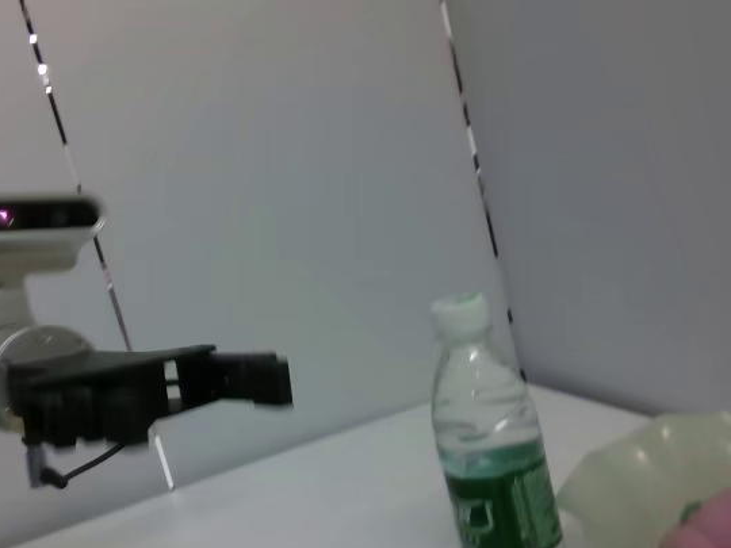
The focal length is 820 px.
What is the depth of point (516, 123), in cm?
78.3
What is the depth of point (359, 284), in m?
0.857
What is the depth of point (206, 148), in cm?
79.8
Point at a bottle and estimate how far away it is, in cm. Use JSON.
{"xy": [485, 420], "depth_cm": 45.0}
